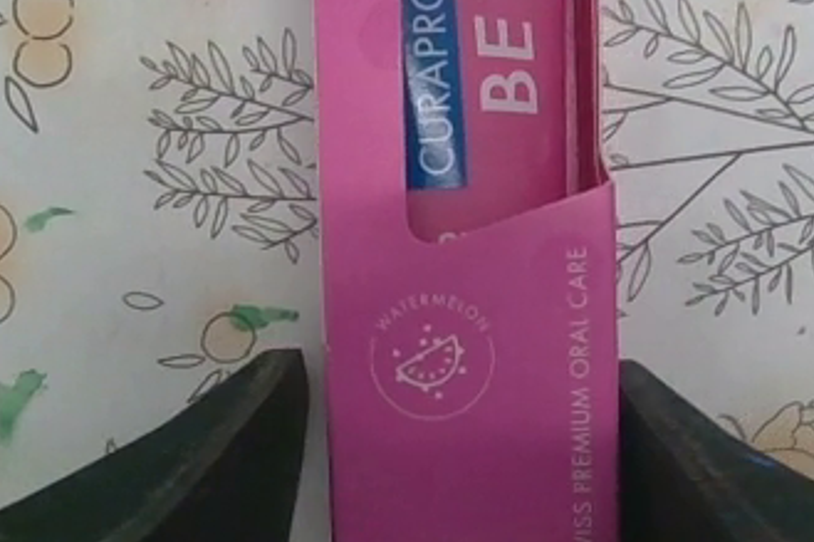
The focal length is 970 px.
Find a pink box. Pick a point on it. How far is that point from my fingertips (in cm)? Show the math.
Where the fingertips would meet: pixel (449, 381), depth ≈ 14.9 cm
Pink box: pixel (463, 181), depth ≈ 12.3 cm
Forward = object depth − fingertip depth = 12.3 − 14.9 = -2.6 cm
Right of the fingertips ≈ 0.2 cm
Down from the fingertips ≈ -2.8 cm
Total distance = √(forward² + right² + down²) = √((-2.6)² + 0.2² + (-2.8)²) = 3.8 cm
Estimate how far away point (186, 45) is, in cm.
15.1
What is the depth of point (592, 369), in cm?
12.0
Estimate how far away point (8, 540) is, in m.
0.078
